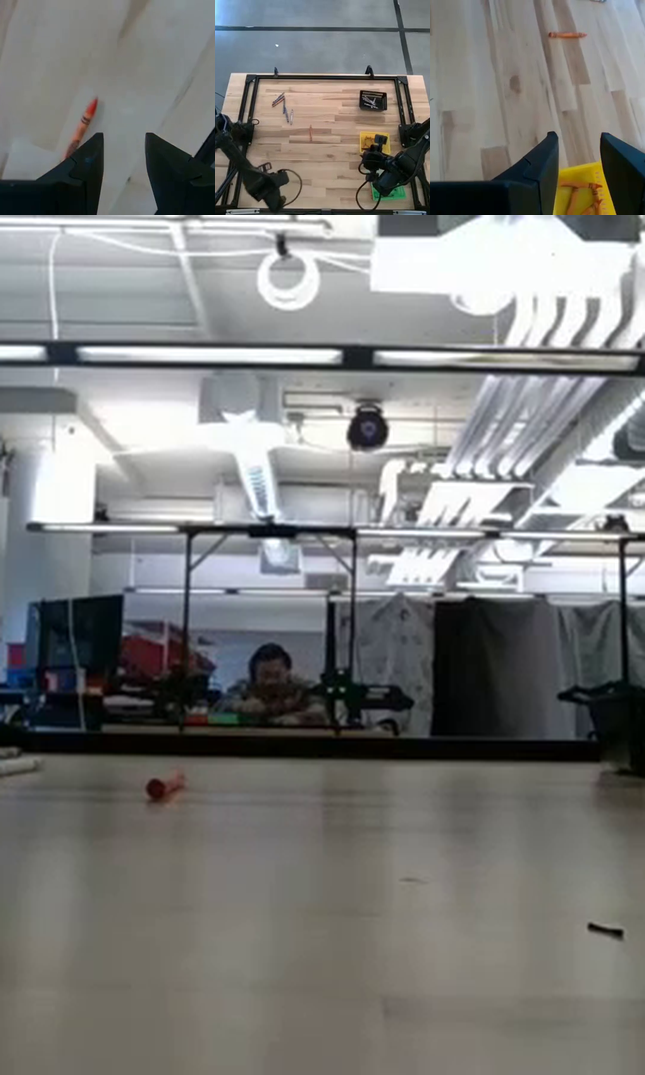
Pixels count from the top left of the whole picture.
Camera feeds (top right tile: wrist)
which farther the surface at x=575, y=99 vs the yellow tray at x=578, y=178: The surface at x=575, y=99
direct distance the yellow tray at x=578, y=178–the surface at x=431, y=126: 233mm
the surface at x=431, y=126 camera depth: 289mm
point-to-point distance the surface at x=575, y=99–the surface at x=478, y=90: 170mm
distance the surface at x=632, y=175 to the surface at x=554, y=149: 32mm
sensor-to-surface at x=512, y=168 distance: 67mm
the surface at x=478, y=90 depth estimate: 322mm
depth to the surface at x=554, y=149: 82mm
